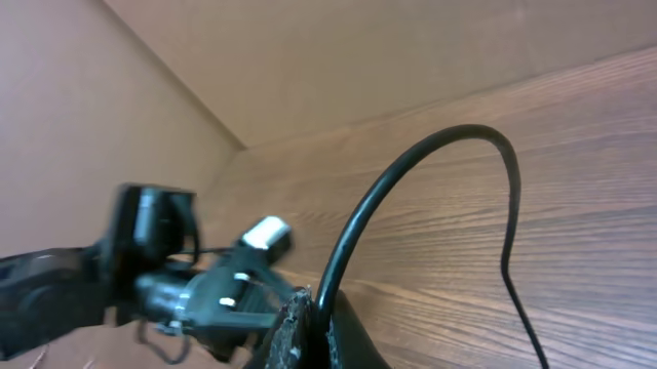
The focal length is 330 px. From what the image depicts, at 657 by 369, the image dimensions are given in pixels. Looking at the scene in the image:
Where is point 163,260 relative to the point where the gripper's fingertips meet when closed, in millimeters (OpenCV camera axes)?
(-147, 36, 206)

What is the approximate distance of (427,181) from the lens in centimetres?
52.1

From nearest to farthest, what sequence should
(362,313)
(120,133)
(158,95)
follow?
(362,313) → (120,133) → (158,95)

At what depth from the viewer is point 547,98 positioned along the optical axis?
0.483 m

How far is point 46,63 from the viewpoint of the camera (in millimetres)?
786

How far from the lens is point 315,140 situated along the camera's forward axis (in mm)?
841

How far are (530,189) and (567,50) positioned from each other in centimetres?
23.5

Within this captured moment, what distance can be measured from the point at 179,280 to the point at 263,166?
2.164 feet

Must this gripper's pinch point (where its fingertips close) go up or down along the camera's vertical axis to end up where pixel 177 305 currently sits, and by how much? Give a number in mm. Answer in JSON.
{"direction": "down", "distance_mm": 66}

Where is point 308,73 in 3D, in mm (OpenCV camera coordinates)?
(-37, -239, 724)

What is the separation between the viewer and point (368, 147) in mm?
683

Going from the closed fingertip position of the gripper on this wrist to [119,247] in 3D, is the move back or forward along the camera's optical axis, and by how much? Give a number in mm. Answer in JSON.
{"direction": "forward", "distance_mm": 186}

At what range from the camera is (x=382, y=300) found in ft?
1.432

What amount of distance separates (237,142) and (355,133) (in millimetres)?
516

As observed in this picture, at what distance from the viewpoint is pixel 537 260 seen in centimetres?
35.3

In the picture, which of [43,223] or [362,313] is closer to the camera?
[362,313]

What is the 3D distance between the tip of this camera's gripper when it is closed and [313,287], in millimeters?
449

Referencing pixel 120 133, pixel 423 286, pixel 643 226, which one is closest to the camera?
pixel 643 226

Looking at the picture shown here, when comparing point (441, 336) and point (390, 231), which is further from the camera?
point (390, 231)

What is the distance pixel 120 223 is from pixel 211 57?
2.109 ft

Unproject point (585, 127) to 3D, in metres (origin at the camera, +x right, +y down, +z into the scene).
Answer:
(0.330, -0.070, 0.418)

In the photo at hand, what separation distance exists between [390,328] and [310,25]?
53.6cm

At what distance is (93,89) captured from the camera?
85.2cm

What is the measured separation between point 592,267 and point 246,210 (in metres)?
0.675

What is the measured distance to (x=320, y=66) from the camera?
0.693m

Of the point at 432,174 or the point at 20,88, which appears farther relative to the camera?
the point at 20,88

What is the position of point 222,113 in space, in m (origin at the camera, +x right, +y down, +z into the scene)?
(-0.308, -0.208, 0.992)
